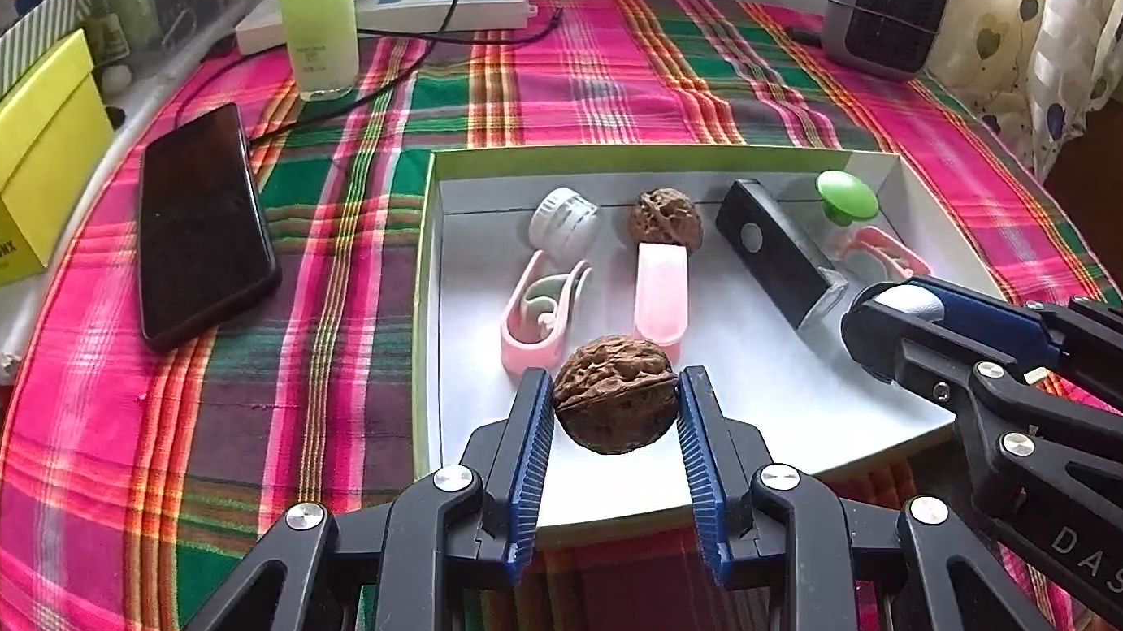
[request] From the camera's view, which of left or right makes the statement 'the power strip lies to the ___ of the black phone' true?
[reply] Right.
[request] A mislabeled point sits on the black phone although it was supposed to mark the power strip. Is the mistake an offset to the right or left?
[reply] Left.
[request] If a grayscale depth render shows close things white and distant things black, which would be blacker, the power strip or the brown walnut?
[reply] The power strip.
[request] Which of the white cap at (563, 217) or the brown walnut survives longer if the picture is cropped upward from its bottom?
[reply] The white cap.
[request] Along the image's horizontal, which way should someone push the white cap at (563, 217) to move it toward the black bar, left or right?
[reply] Right.
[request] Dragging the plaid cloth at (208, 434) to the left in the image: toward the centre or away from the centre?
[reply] Away from the centre.
